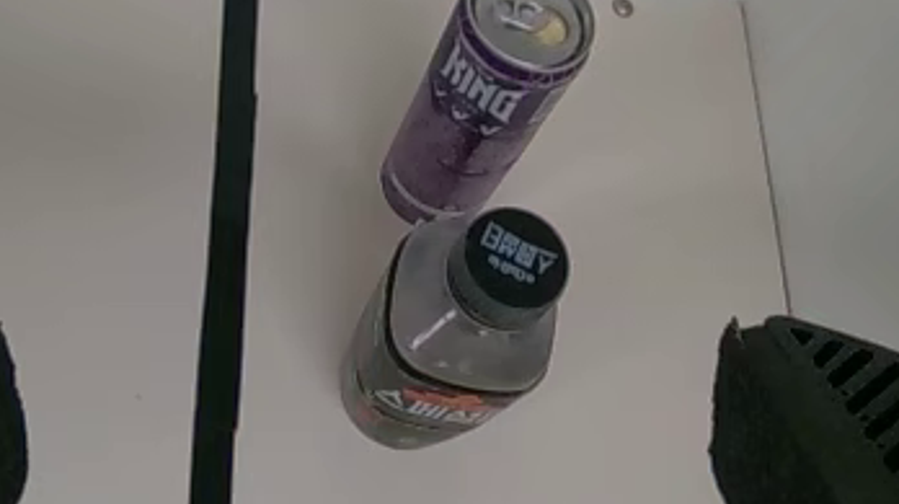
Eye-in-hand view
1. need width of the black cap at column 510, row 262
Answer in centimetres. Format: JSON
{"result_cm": 3.8}
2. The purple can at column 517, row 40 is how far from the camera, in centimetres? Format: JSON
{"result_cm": 40.0}
